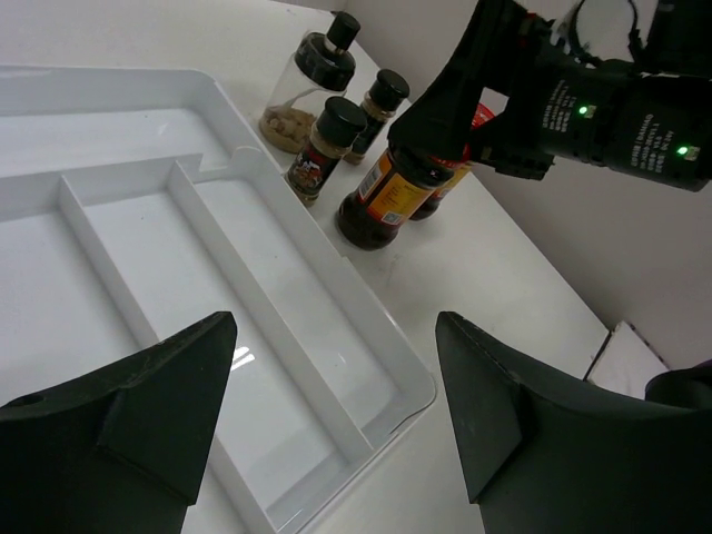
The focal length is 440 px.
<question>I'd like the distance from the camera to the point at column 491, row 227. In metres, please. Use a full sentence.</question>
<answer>Relative to the camera, the point at column 491, row 227 sits at a depth of 0.613 m.</answer>
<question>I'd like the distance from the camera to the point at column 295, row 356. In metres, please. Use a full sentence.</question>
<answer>Relative to the camera, the point at column 295, row 356 sits at a depth of 0.307 m.</answer>
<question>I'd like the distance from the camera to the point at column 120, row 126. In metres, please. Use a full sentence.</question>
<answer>Relative to the camera, the point at column 120, row 126 sits at a depth of 0.368 m.</answer>
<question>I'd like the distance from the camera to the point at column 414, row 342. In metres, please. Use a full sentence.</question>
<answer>Relative to the camera, the point at column 414, row 342 sits at a depth of 0.409 m.</answer>
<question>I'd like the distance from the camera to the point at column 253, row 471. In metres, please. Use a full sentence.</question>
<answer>Relative to the camera, the point at column 253, row 471 sits at a depth of 0.268 m.</answer>
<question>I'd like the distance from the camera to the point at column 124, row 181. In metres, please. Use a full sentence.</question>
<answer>Relative to the camera, the point at column 124, row 181 sits at a depth of 0.315 m.</answer>
